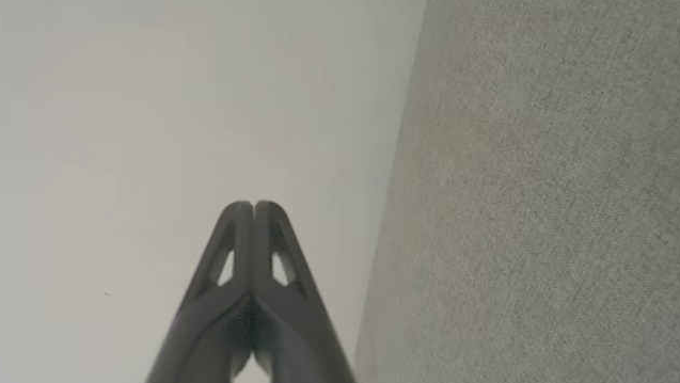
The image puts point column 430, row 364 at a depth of 356mm.
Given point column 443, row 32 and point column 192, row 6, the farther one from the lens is point column 192, row 6.
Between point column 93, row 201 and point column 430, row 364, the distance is 403mm.
